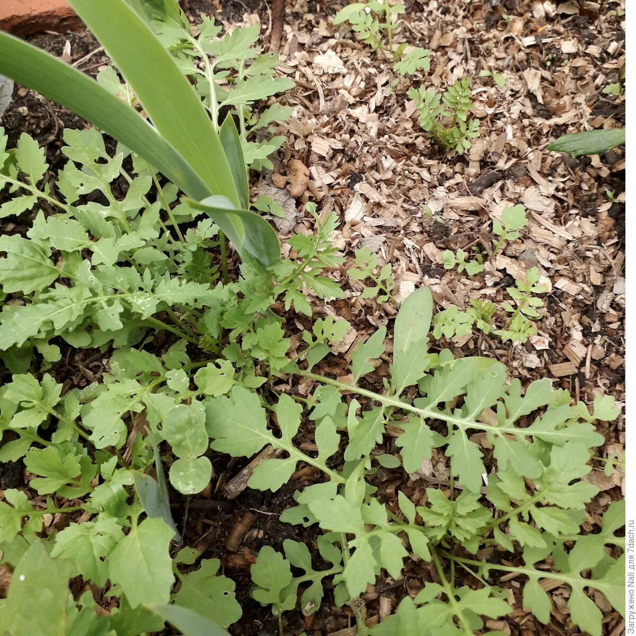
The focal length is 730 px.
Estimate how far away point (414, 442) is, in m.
0.316
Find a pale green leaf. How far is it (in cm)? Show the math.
Position in the image: (143, 563)
Edges: (138, 604), (149, 518)
Apparent span = √((149 − 138)² + (604 − 518)²) = 87 px
Physical span ≈ 3.4 cm
Distance = focal length × physical span ÷ apparent span = 730 × 3.4 ÷ 87 = 28.5 cm
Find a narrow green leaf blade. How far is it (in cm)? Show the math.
Position in the image: (251, 224)
Edges: (188, 199), (280, 256)
Apparent span = √((280 − 188)² + (256 − 199)²) = 108 px
Physical span ≈ 4.5 cm
Distance = focal length × physical span ÷ apparent span = 730 × 4.5 ÷ 108 = 30.4 cm
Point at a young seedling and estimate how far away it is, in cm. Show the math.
Position in the image: (522, 308)
Edges: (512, 341), (535, 267)
Apparent span = √((535 − 512)² + (341 − 267)²) = 77 px
Physical span ≈ 4.0 cm
Distance = focal length × physical span ÷ apparent span = 730 × 4.0 ÷ 77 = 37.9 cm
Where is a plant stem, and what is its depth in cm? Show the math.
Position in the image: (417, 411)
Edges: (293, 372), (527, 433)
Apparent span = √((527 − 293)² + (433 − 372)²) = 242 px
Physical span ≈ 11.0 cm
Distance = focal length × physical span ÷ apparent span = 730 × 11.0 ÷ 242 = 33.2 cm
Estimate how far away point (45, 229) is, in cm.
34.5
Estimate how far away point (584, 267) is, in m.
0.401
